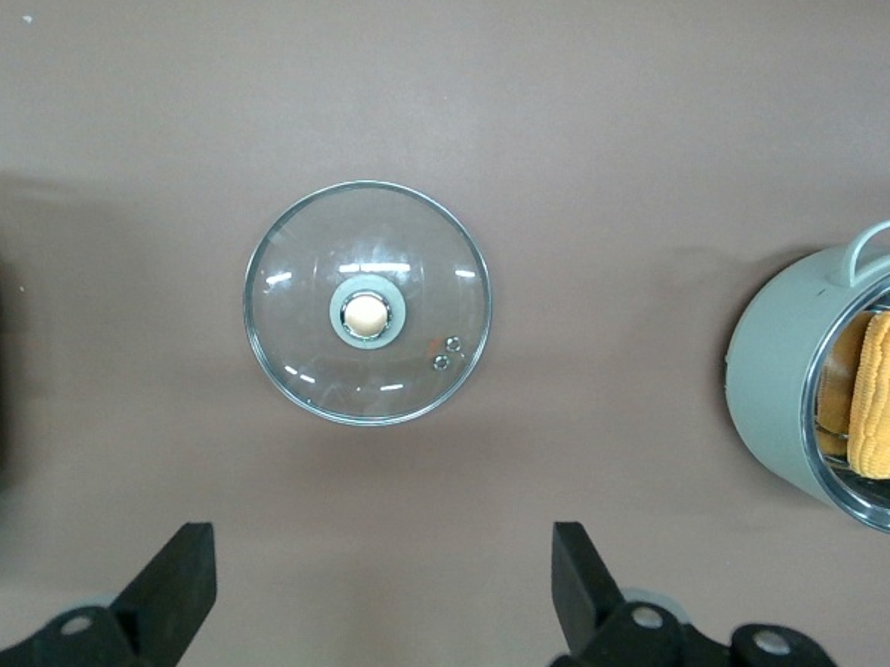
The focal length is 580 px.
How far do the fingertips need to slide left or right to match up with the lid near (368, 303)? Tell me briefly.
Best guess: 38 millimetres to the left.
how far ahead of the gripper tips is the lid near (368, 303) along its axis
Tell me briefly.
356 millimetres ahead.
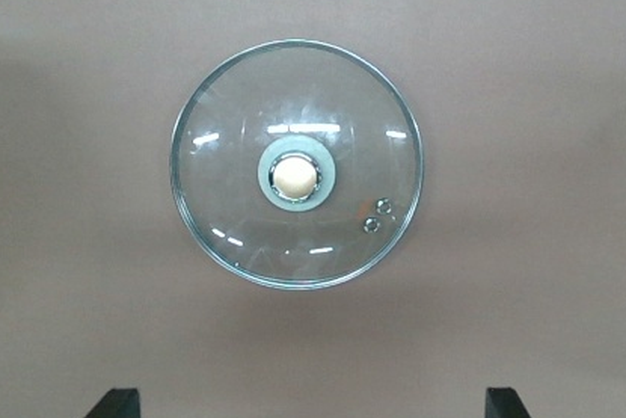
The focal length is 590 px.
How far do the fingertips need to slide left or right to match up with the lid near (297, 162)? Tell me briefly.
Best guess: 38 millimetres to the left.
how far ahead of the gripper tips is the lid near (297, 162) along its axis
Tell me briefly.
357 millimetres ahead.
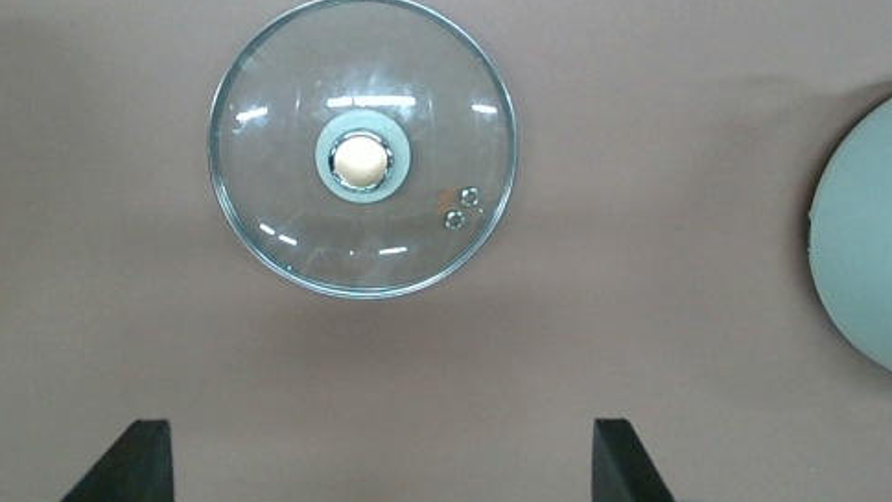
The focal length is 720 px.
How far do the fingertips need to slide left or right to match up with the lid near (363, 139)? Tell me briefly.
Best guess: 38 millimetres to the left.
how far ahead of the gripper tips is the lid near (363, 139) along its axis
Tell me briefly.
358 millimetres ahead.
